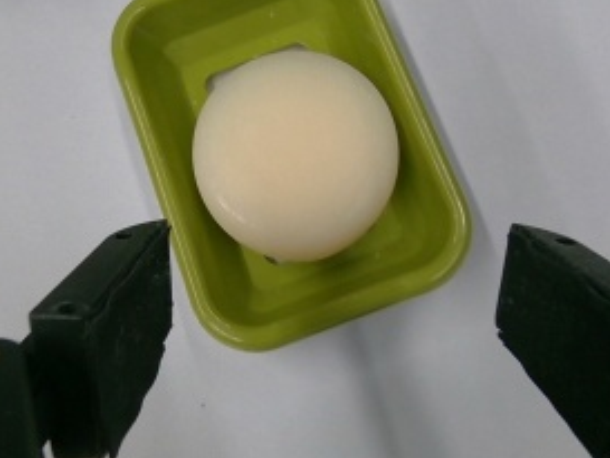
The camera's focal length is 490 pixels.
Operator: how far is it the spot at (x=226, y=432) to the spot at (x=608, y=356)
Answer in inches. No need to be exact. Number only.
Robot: 6
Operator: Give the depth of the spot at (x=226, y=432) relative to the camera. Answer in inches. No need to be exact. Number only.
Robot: 7
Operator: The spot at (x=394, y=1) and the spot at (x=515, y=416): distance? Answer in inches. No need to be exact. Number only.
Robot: 7
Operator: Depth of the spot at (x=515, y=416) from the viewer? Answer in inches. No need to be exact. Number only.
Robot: 7
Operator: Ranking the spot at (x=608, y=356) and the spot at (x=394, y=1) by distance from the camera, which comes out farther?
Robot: spot at (x=394, y=1)
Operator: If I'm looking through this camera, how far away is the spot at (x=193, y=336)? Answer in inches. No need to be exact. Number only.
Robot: 7
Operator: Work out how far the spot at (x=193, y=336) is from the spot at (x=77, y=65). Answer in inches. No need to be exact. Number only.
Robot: 5
